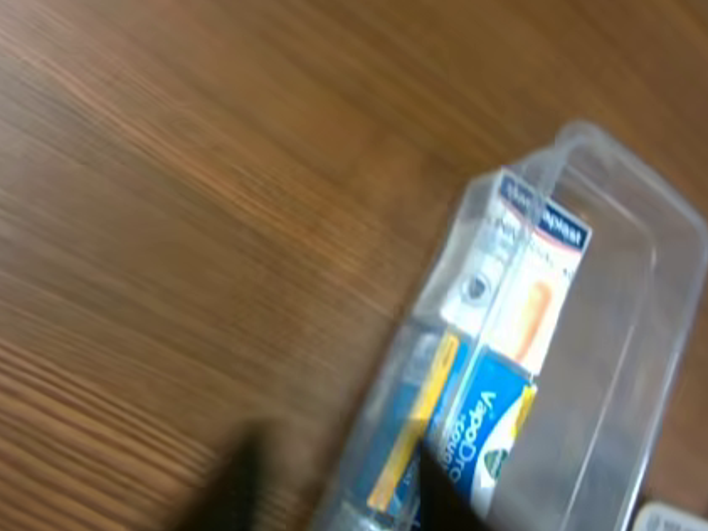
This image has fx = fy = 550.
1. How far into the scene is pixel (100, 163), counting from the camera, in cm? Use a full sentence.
From the viewpoint of this photo, pixel (100, 163) is 28.8 centimetres away.
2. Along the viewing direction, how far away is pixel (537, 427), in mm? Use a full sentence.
The distance between the lens and pixel (537, 427) is 401 millimetres.
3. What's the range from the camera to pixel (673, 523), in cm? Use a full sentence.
From the lens, pixel (673, 523) is about 41.0 centimetres away.
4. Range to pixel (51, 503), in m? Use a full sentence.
From the viewpoint of this photo, pixel (51, 503) is 0.274 metres away.
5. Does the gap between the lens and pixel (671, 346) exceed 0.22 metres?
Yes.
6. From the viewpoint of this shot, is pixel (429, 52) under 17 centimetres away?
No.
